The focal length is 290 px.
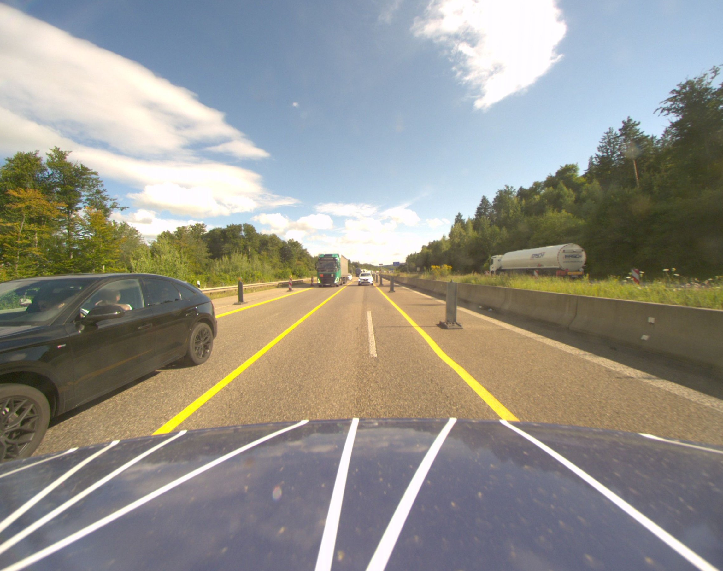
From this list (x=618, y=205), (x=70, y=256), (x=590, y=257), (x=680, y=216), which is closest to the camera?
(x=590, y=257)

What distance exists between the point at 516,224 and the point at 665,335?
5989cm

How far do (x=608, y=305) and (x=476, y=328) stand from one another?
2.87 meters

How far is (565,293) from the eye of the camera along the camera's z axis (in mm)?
7858

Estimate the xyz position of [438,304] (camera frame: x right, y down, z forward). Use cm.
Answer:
(361, 90, 1372)

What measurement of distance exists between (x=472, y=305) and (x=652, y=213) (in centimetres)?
2955

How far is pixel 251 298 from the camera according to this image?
66.0ft

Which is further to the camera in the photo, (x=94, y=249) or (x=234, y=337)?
(x=94, y=249)

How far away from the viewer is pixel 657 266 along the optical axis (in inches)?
1061

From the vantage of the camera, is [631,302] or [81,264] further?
[81,264]

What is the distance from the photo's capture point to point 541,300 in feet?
27.6

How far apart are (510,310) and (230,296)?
63.6 feet

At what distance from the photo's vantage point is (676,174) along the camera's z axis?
49994mm

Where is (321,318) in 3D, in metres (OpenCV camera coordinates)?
(-1.50, 1.20, 10.67)

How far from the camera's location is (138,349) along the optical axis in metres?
3.56

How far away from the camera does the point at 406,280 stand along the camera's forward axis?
3632 cm

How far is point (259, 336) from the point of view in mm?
7876

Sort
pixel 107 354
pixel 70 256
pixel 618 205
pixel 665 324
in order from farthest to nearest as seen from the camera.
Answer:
pixel 70 256 > pixel 618 205 > pixel 665 324 > pixel 107 354

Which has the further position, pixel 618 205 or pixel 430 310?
pixel 618 205

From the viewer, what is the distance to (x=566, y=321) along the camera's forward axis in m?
7.30

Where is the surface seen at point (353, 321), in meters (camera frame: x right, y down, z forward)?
(-0.28, 1.21, 9.85)

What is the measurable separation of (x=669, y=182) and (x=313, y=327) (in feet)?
239

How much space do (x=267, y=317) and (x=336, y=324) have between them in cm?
338
